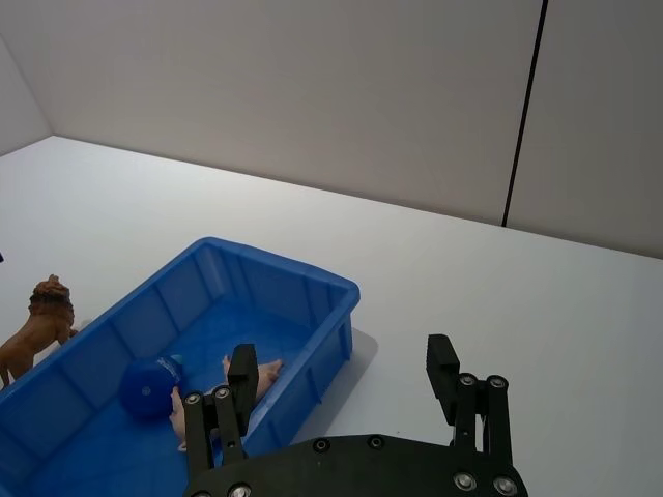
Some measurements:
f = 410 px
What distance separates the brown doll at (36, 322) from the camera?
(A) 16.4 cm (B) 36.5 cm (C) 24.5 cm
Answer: B
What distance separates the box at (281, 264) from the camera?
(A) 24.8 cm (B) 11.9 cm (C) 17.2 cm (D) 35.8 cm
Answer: D
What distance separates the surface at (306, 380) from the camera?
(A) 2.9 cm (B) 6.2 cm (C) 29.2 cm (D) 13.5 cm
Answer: C
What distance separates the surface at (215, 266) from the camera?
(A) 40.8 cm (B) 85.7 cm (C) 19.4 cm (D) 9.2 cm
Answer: A
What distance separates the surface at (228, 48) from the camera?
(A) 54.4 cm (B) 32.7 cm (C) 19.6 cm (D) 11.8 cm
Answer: A
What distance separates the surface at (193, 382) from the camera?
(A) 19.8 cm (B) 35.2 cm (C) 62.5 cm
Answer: B
